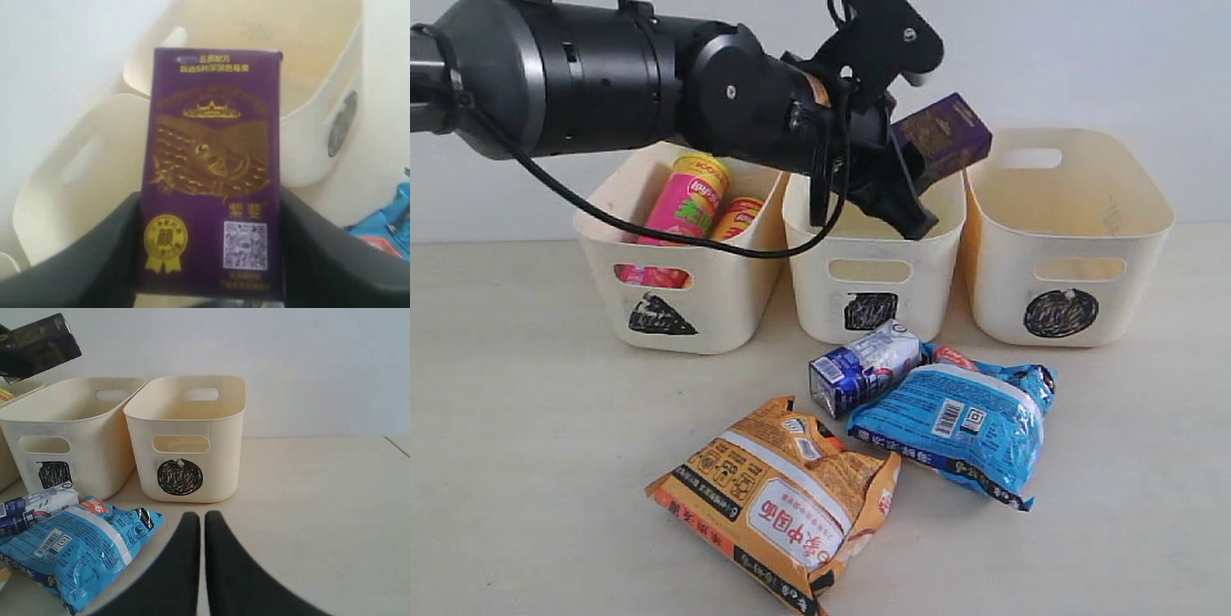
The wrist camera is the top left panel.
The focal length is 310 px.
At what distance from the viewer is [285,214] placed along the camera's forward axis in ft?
0.335

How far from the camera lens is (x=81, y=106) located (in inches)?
14.34

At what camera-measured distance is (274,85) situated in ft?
0.359

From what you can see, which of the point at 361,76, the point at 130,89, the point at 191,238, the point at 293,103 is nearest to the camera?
the point at 191,238

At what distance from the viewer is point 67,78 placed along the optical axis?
0.343 metres

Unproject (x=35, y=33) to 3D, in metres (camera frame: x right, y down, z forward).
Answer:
(-0.163, -0.103, 0.311)

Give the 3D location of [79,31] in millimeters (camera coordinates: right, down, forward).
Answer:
(-132, -114, 338)

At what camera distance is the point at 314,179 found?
320 millimetres

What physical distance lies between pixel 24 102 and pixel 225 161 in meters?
0.288

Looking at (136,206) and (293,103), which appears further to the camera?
(293,103)

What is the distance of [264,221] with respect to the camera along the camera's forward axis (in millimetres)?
101

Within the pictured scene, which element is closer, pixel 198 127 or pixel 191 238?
pixel 191 238

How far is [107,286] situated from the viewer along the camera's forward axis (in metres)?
0.056

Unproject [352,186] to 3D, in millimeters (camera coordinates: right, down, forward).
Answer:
(154, 49, 329)

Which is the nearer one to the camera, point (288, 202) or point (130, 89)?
point (288, 202)

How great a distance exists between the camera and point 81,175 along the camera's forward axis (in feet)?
1.253

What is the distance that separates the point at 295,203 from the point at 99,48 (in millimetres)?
321

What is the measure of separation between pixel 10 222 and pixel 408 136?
432 millimetres

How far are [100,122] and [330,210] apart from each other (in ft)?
0.887

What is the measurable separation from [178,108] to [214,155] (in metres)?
0.021

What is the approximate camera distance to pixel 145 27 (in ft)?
1.298

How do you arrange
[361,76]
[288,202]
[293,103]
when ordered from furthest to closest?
[293,103], [361,76], [288,202]

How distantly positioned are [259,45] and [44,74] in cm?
26.6
